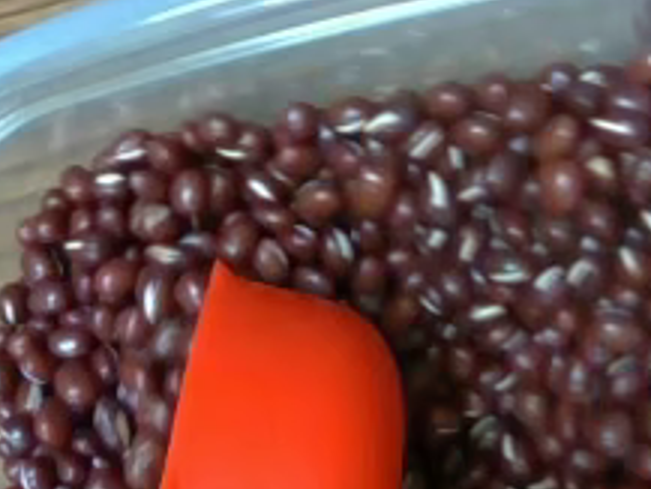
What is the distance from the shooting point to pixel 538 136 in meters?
0.15

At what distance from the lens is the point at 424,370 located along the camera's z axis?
0.15m

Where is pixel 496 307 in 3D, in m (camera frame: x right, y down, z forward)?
(0.025, 0.010, 0.152)

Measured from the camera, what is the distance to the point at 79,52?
0.13 m

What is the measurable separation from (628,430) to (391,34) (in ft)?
0.22

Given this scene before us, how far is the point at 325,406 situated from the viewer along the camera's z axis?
0.398 feet

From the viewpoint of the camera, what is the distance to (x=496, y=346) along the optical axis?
0.15 m

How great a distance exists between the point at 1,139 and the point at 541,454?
0.311 ft

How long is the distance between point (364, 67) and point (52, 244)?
0.06 meters

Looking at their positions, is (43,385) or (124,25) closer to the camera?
(124,25)

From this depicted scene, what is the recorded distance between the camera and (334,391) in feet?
0.40

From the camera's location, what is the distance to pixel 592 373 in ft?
0.49

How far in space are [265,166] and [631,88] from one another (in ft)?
0.17

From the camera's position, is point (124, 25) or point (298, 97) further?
point (298, 97)

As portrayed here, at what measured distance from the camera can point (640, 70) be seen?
146mm

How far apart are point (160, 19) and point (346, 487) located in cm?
6.5

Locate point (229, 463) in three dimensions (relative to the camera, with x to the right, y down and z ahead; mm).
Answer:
(-11, 26, 113)

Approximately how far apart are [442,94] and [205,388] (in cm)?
6.1

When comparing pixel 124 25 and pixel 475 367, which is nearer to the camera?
pixel 124 25

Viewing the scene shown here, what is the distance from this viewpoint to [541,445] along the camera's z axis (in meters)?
0.15

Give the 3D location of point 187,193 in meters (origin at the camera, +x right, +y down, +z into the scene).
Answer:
(-0.022, -0.008, 0.154)
